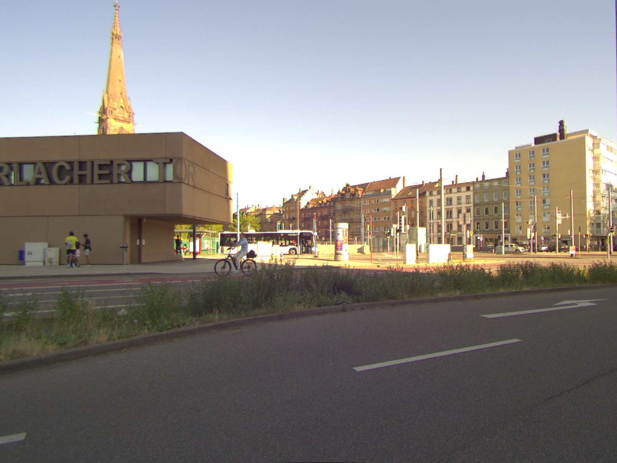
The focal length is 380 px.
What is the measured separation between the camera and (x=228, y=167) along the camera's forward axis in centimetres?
3062

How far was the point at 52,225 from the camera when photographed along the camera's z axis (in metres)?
23.4

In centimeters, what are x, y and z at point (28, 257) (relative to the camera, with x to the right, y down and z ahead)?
(-1642, 147, 2295)

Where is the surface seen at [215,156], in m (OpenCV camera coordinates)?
(-6.73, -5.27, 28.01)

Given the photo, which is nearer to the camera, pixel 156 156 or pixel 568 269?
pixel 568 269

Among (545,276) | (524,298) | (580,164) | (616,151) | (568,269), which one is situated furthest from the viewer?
(580,164)

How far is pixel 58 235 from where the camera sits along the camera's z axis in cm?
2339

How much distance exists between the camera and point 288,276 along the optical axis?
8.96m

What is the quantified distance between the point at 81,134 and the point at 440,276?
22456 millimetres

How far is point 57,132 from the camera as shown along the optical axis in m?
23.4

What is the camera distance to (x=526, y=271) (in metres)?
13.1

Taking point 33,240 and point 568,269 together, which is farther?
point 33,240

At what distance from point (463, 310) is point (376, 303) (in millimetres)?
1781

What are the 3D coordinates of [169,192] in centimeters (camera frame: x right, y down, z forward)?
(-808, -217, 2254)

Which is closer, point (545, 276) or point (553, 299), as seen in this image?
point (553, 299)

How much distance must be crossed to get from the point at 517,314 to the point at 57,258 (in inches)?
977

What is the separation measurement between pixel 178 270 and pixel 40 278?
6.14 meters

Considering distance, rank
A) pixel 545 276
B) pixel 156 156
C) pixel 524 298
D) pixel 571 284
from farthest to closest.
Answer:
1. pixel 156 156
2. pixel 545 276
3. pixel 571 284
4. pixel 524 298

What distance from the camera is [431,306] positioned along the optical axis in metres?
8.20

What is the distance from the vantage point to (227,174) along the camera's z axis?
3056 cm

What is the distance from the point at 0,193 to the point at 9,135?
3.43 m

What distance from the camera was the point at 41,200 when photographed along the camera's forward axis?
77.4ft

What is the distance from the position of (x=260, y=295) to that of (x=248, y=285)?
32 cm
